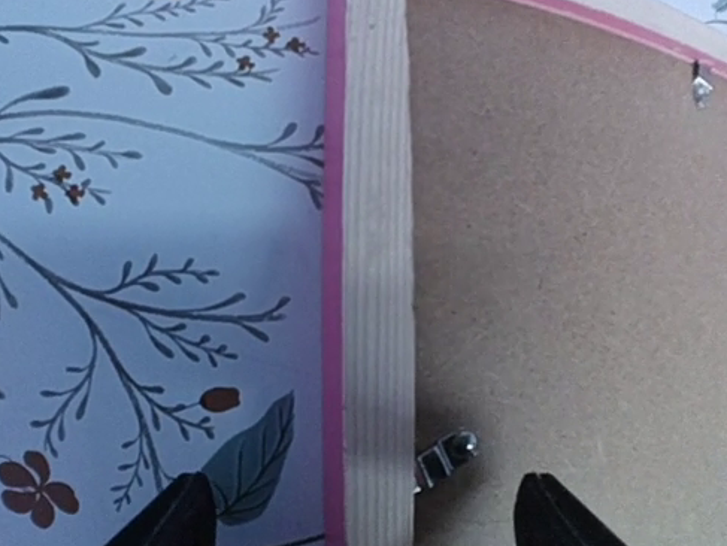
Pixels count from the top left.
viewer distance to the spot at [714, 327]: 14.9 cm
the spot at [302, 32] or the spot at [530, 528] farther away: the spot at [302, 32]
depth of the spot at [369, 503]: 10.5 cm
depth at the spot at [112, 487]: 9.6 cm
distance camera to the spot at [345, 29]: 11.1 cm
